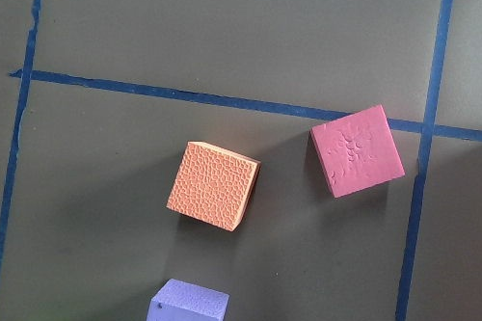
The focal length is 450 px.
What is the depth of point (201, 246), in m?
0.43
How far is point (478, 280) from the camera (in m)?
0.41
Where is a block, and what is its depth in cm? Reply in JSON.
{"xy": [356, 148], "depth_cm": 36.4}
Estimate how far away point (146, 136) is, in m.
0.44
